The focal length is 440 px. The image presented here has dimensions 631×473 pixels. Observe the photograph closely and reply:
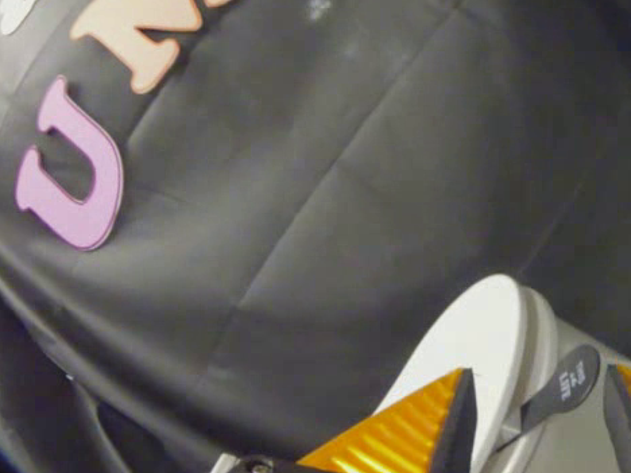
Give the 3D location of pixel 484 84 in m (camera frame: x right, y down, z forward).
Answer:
(0.235, -0.256, 0.562)

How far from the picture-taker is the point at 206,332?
72.8cm

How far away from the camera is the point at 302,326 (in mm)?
679

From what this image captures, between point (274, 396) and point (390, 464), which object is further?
point (274, 396)

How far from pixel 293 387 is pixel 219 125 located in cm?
48.3

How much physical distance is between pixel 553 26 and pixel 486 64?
14.6 cm

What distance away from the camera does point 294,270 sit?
663 mm

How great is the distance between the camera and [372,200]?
620 millimetres

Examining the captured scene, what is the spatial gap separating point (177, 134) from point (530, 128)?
1.899 feet

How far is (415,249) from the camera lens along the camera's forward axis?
2.028ft

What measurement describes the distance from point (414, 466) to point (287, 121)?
611 millimetres

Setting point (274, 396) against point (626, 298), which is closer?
point (626, 298)

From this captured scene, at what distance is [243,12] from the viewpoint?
2.131ft

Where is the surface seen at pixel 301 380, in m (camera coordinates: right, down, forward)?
(-0.049, 0.269, 0.699)

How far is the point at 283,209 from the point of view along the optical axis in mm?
654

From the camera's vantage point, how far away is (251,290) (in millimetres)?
688

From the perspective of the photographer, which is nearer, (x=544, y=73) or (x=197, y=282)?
(x=544, y=73)
